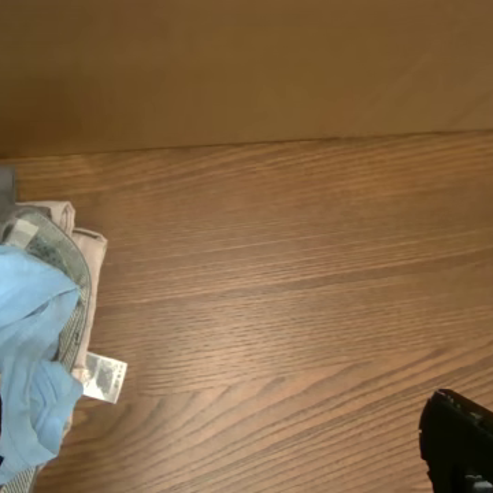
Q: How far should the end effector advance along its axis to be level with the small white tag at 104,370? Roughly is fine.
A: 24 cm
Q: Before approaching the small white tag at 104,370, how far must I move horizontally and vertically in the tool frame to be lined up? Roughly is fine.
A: 10 cm to the left, 20 cm down
